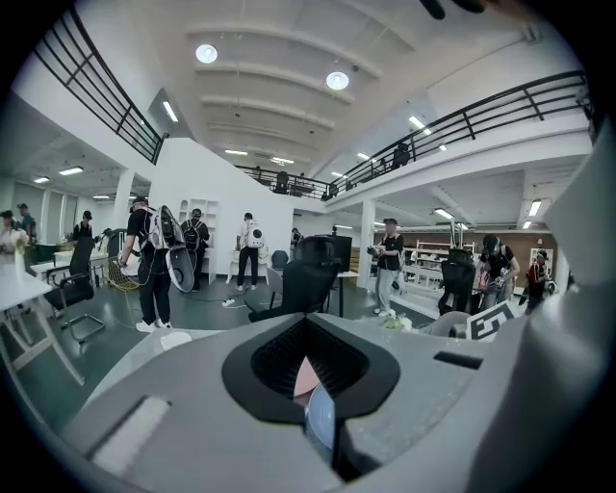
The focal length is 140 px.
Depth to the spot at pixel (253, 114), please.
4.2 m
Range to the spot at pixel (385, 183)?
3.0 m
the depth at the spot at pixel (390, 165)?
3.2 m
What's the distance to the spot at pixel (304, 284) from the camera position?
0.8 m
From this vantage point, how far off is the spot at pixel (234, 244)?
3.4 m
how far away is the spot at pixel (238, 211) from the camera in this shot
3.4 m
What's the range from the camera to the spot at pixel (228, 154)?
5.9 m
